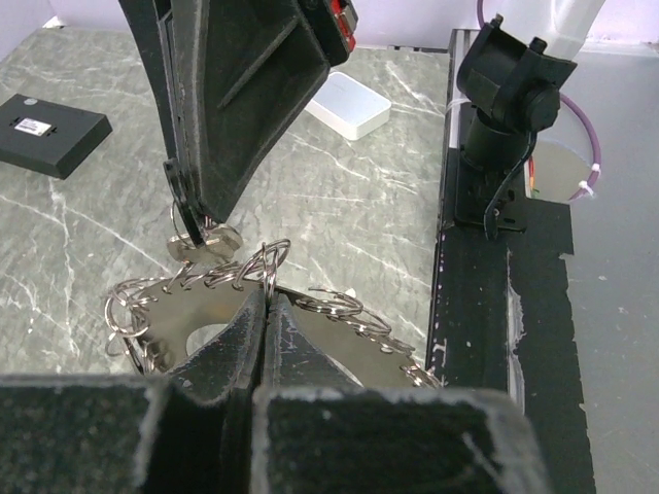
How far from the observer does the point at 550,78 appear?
1.294ft

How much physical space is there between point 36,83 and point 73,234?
33.5 centimetres

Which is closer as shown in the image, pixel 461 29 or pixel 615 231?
pixel 615 231

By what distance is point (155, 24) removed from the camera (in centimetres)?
13.9

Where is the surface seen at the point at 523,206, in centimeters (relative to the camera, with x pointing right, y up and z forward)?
(19.7, 4.2, 47.2)

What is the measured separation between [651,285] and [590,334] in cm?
8.5

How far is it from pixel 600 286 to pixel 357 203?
0.785ft

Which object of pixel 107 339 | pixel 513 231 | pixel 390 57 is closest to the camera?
pixel 107 339

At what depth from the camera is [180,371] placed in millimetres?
82

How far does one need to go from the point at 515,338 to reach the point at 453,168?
0.206 m

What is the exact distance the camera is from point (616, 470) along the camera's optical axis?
0.331m

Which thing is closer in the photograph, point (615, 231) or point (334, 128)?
point (615, 231)

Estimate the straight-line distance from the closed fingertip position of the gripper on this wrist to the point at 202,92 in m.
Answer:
0.070

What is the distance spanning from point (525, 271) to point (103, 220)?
0.438 metres

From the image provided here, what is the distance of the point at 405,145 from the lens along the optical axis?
54.3 centimetres

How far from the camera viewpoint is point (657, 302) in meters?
0.414

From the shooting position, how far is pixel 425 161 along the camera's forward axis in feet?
1.728

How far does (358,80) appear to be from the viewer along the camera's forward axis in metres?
0.624

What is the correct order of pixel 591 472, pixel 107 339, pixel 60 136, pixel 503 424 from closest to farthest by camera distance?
pixel 503 424
pixel 591 472
pixel 107 339
pixel 60 136

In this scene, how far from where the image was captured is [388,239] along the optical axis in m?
0.458

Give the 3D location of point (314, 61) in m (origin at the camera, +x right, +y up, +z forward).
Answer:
(-0.006, 0.071, 0.170)

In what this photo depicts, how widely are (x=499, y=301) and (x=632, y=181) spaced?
22.4 centimetres

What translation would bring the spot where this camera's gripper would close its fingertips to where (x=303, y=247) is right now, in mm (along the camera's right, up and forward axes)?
(-8, 18, 304)

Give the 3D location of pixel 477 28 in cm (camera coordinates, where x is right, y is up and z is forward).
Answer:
(22.0, 32.9, 68.7)

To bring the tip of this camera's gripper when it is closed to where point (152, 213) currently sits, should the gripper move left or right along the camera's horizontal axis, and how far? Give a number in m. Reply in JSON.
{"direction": "left", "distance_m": 0.177}

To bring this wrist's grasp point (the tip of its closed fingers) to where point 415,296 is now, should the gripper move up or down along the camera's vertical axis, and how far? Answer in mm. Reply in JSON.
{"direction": "down", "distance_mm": 28}

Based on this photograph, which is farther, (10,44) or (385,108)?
(10,44)
